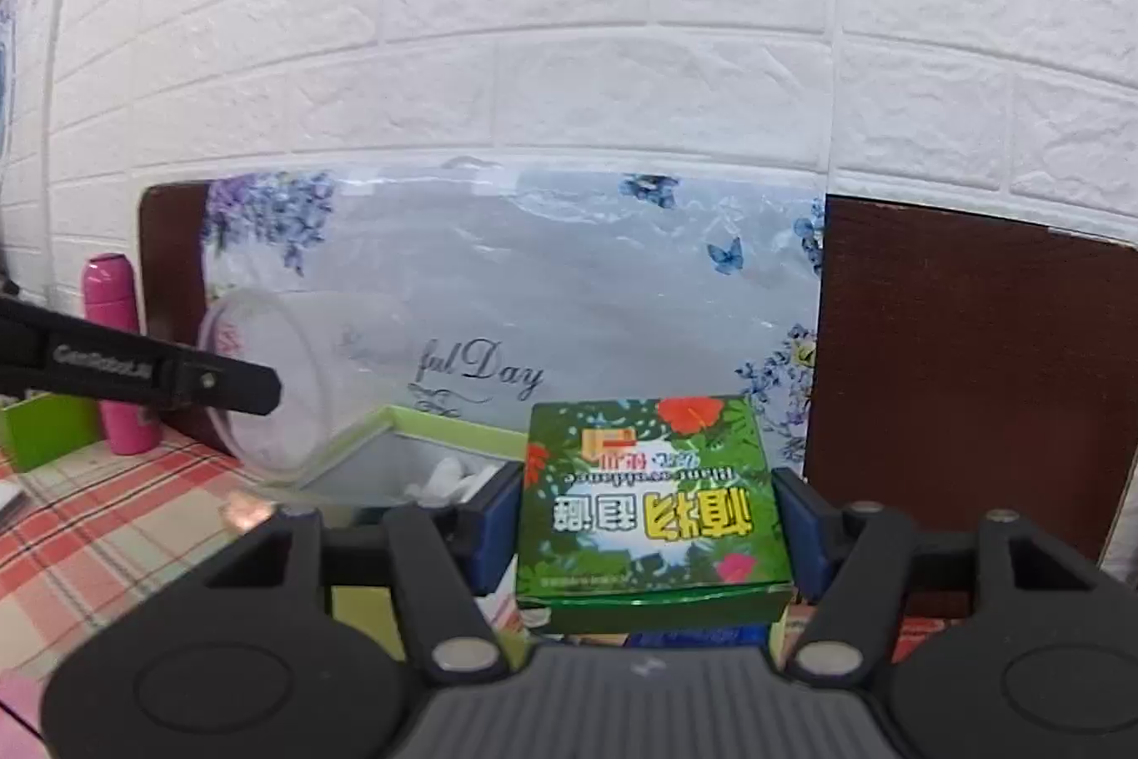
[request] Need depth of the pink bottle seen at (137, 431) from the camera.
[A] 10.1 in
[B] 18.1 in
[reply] B
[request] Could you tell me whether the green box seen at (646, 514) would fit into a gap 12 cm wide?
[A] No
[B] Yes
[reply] B
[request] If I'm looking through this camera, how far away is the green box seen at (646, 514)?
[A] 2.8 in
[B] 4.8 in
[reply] B
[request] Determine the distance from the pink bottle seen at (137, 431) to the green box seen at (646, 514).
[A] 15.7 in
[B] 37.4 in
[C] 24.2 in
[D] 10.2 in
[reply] C
